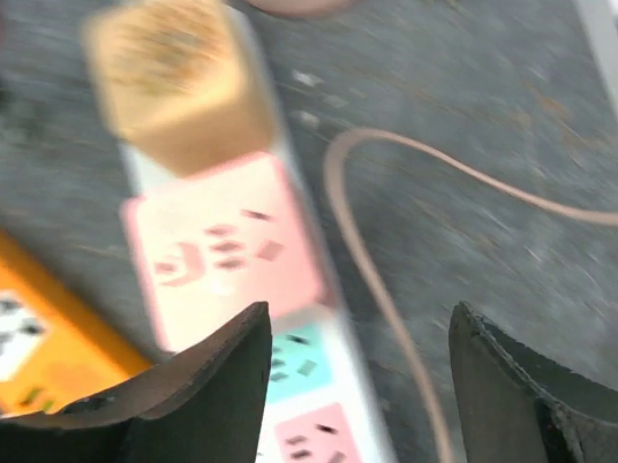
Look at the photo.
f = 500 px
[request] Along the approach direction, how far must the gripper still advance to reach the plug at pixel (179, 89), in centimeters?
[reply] I'd say 8.7 centimeters.
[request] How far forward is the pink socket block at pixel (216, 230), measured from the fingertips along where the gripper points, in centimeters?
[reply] Estimated 3.7 centimeters.
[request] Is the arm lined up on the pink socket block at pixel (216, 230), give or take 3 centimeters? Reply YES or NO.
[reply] NO
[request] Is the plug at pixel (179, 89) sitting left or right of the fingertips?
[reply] Looks like left.
